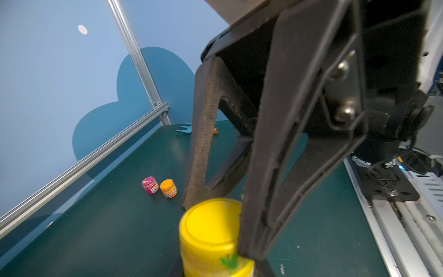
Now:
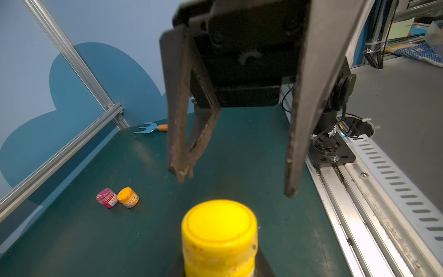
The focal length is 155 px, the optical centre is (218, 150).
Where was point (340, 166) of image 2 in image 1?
[398, 202]
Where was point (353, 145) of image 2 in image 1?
[416, 182]
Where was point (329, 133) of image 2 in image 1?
[387, 165]
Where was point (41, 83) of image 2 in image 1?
[111, 77]
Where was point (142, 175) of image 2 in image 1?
[180, 171]
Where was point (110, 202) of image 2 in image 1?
[152, 189]
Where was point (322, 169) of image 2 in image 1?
[375, 201]
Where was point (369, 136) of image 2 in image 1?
[438, 176]
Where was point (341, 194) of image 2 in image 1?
[398, 233]
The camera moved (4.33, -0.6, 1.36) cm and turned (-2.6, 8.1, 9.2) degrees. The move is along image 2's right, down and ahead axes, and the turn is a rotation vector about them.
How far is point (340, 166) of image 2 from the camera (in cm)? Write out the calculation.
In image 1: (398, 202)
Lens distortion: small
With the camera's turn undone = (398, 202) rotated by (2.6, -8.1, -9.2) degrees = (357, 164)
Shift in x = 357 - 340 = 17 px
Pixels from centre = 357 - 218 = 139 px
Depth = (focal length × move right - pixels from centre × move ahead) / shift = (155 × 4.33 - 139 × 1.36) / 17 = (671.15 - 189.04) / 17 = 482.11 / 17 = 28.4 cm
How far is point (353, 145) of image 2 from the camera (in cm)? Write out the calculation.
In image 1: (416, 182)
Lens distortion: small
With the camera's turn undone = (416, 182) rotated by (2.6, -8.1, -9.2) degrees = (368, 145)
Shift in x = 368 - 353 = 15 px
Pixels from centre = 368 - 218 = 150 px
Depth = (focal length × move right - pixels from centre × move ahead) / shift = (155 × 4.33 - 150 × 1.36) / 15 = (671.15 - 204) / 15 = 467.15 / 15 = 31.1 cm
